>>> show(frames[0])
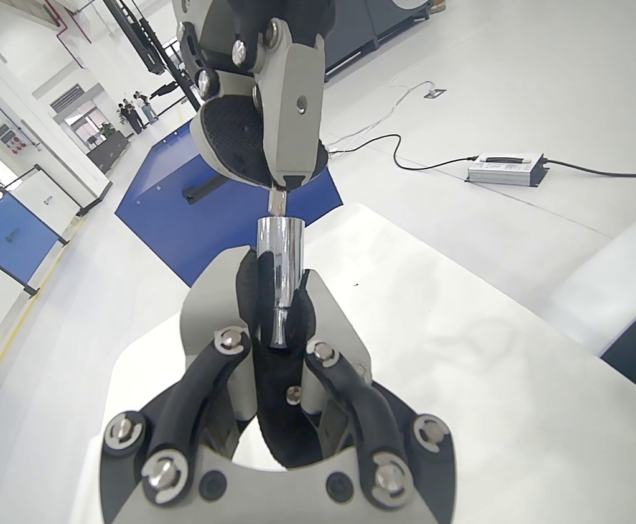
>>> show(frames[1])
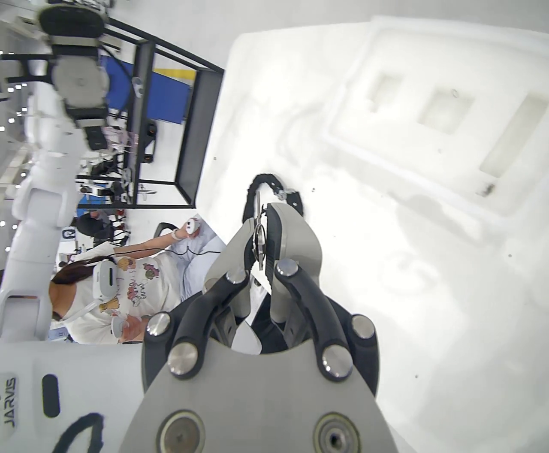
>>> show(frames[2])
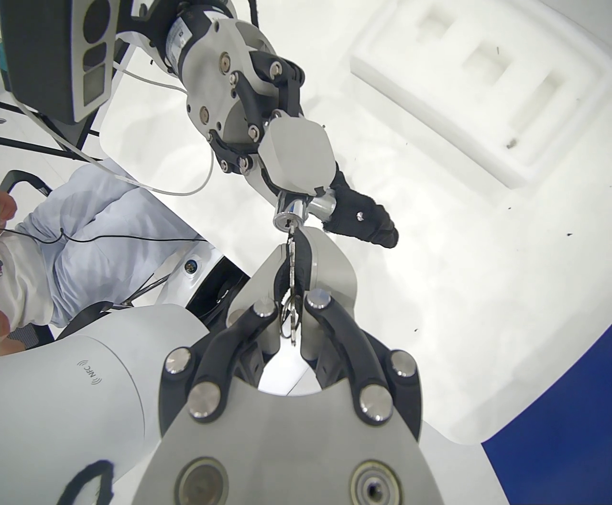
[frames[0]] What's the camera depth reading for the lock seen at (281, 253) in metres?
Approx. 0.113 metres
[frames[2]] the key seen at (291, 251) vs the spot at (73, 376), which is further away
The spot at (73, 376)
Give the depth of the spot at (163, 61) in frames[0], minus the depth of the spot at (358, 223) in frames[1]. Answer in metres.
1.661 metres
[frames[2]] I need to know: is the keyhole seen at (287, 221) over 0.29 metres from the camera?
No
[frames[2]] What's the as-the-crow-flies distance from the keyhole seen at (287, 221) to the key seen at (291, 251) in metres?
Approx. 0.026 metres
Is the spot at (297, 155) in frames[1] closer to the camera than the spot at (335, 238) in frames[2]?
No
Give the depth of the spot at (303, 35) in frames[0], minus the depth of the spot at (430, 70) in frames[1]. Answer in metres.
-0.146 metres
